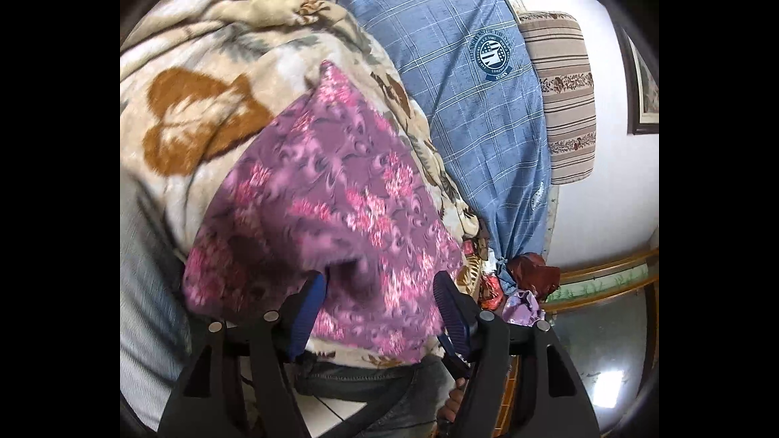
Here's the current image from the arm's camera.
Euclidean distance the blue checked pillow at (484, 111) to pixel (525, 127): 6 inches
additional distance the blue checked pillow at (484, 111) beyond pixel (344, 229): 11 inches
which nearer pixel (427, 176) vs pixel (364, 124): pixel (364, 124)
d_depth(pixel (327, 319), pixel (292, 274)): 2 inches
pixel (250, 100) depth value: 6 inches
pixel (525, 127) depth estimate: 19 inches
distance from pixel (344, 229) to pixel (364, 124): 5 inches
